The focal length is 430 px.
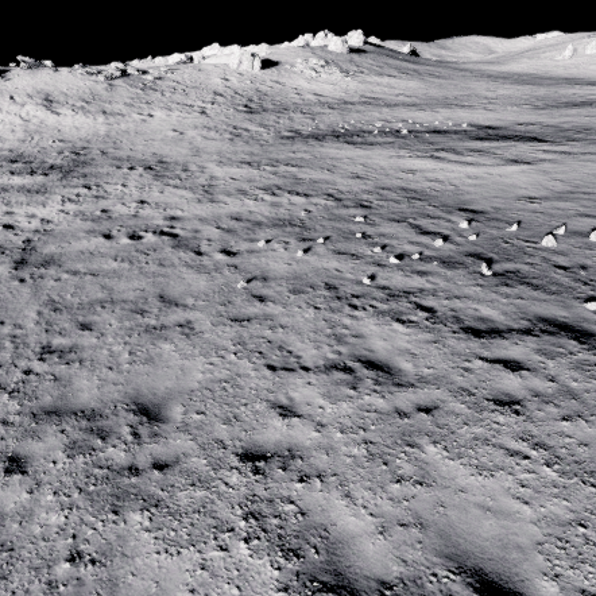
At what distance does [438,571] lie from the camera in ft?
14.7

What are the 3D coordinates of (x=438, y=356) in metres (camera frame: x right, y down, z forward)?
(2.70, 1.12, 7.93)

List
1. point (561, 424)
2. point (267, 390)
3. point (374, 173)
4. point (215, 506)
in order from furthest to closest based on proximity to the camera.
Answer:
point (374, 173) → point (267, 390) → point (561, 424) → point (215, 506)

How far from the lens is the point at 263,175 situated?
22.0 metres

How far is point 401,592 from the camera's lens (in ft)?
14.3

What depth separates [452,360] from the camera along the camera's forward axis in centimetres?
778

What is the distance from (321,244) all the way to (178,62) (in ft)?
186

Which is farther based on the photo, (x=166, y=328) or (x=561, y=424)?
(x=166, y=328)

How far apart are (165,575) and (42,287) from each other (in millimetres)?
10018

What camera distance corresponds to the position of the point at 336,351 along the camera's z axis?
27.7 ft

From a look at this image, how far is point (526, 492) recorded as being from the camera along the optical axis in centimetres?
518

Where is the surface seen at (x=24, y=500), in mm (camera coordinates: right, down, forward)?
(-3731, 2814, 6121)

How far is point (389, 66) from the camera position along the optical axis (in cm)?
6499

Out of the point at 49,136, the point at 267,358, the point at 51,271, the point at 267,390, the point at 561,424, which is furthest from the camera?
the point at 49,136

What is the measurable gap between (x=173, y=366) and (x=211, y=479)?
309cm

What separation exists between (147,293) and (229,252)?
9.76 ft

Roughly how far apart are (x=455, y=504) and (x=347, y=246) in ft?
30.0

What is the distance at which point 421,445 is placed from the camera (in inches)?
240

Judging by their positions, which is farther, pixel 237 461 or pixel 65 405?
pixel 65 405

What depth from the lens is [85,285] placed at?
12.5 metres

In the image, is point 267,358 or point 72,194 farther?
point 72,194

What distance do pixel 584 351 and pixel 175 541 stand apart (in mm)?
7518

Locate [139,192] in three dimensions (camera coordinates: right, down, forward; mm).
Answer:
(-7110, -4747, 20806)
